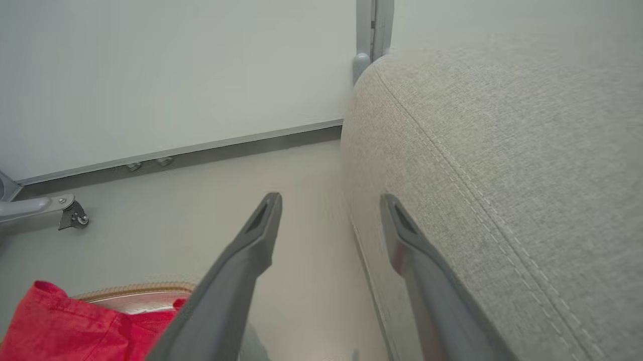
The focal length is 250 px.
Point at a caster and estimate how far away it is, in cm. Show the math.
Pixel: (74, 218)
Endpoints: (72, 202), (74, 227)
Span in pixels = √((74 - 72)² + (227 - 202)²) = 25 px
Actual span ≈ 5.9 cm
Distance = focal length · actual span / span in pixels = 250 · 5.9 / 25 = 59.0 cm
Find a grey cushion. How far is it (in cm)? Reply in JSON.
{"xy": [492, 133], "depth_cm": 16.4}
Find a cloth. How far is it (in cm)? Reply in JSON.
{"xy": [63, 329], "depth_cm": 28.4}
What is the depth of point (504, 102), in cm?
17.6
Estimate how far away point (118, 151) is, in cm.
60.8
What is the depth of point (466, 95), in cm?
19.4
